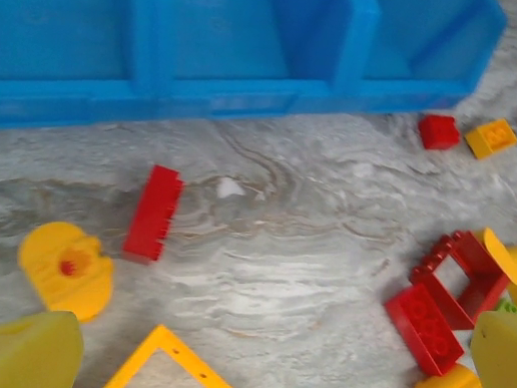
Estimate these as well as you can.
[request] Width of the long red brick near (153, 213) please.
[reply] about 24 millimeters
